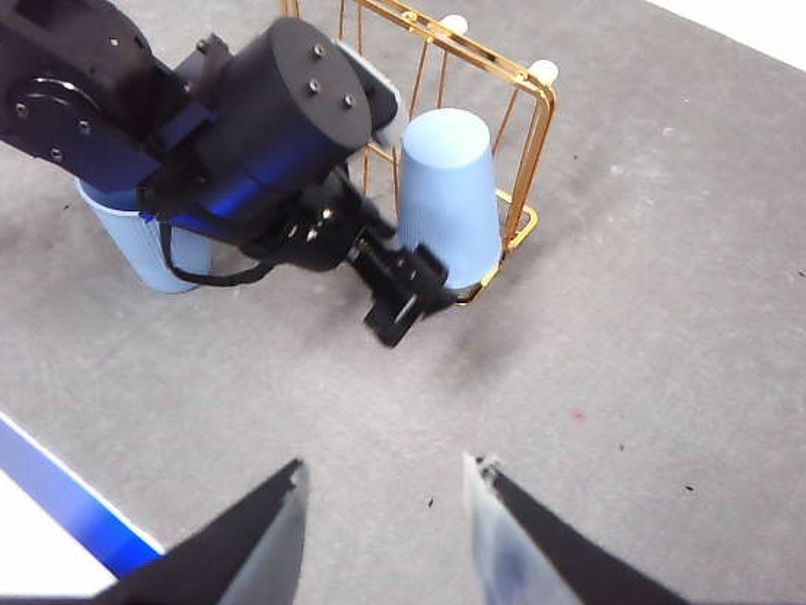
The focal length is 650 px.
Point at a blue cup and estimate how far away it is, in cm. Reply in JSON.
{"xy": [448, 168], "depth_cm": 40.6}
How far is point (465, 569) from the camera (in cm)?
43.2
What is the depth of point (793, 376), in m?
0.522
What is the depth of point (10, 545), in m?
0.409
